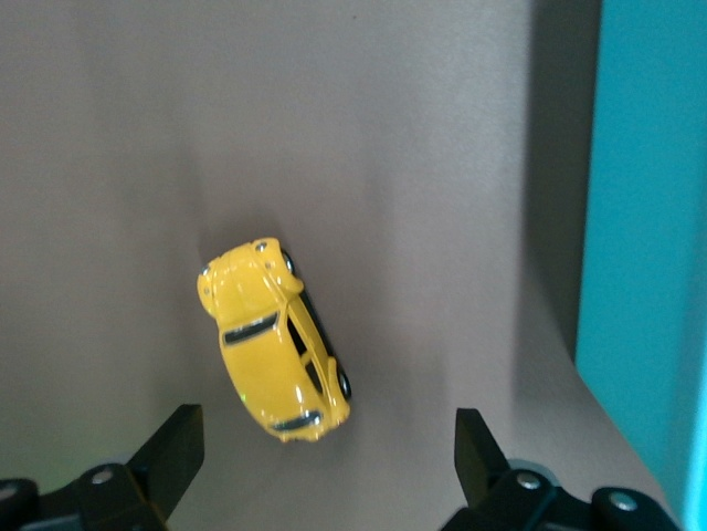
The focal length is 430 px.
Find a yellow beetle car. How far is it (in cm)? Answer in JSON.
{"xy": [288, 376], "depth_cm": 19.7}
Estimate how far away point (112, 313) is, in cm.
23.6
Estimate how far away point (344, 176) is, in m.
0.21
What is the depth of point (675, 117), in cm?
12.8
